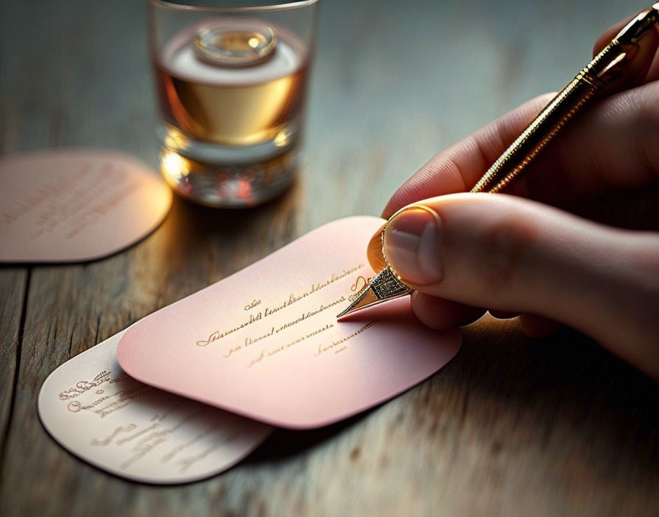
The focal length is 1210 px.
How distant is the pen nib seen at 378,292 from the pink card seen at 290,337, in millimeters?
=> 25 millimeters.
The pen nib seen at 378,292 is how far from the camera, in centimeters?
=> 30.5 centimeters.
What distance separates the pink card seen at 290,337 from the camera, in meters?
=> 0.299 meters.
